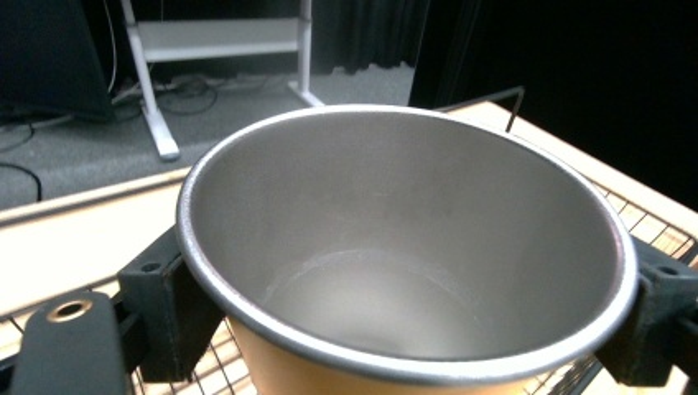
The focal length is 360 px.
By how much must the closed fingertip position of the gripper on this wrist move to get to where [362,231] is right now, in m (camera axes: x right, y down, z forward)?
(-0.005, 0.004, 0.013)

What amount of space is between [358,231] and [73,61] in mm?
1436

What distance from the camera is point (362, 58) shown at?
2248 millimetres

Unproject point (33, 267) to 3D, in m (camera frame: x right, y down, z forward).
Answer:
(-0.211, 0.046, 0.237)

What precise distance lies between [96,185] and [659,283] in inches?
57.74

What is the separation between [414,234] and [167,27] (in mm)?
1636

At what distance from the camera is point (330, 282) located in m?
0.127

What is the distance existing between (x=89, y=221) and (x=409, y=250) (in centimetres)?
26.5

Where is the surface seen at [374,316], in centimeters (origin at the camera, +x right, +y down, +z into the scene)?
(0.9, 4.3, 12.9)

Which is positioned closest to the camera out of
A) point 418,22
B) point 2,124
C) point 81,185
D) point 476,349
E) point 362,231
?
point 476,349

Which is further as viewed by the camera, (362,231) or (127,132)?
(127,132)

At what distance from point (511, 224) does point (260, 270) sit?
70mm

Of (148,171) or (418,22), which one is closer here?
(148,171)

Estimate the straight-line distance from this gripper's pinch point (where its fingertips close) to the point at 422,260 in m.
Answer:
0.025

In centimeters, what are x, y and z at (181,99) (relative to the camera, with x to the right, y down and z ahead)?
(-80.4, -47.3, 170.9)

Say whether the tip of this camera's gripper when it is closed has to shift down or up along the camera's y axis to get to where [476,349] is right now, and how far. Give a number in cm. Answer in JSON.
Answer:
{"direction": "down", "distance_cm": 3.6}

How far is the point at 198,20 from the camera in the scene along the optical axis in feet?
4.837

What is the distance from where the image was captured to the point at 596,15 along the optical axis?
0.963 metres

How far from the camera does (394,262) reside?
130 mm

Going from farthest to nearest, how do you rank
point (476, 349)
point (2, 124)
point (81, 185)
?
point (2, 124)
point (81, 185)
point (476, 349)

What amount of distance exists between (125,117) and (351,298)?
5.756ft

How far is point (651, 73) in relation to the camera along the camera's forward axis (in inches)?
34.92

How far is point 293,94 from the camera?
1.902 meters

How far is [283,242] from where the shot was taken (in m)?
0.108

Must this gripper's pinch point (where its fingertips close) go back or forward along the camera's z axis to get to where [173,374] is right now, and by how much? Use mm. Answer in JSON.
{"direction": "back", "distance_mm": 43}

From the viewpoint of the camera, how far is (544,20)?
3.584ft

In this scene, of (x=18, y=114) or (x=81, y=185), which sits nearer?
(x=81, y=185)
